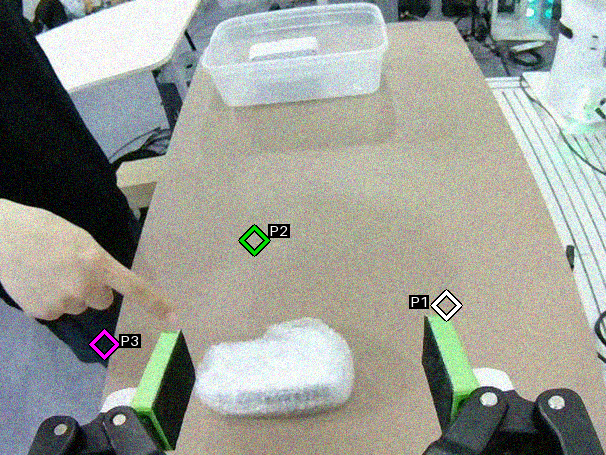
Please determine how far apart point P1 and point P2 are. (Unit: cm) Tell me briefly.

Taking depth into account, point P1 and point P2 are 26.6 centimetres apart.

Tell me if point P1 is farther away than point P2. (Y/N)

N

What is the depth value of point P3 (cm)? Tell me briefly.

Seen from the camera, point P3 lies at a depth of 80.9 centimetres.

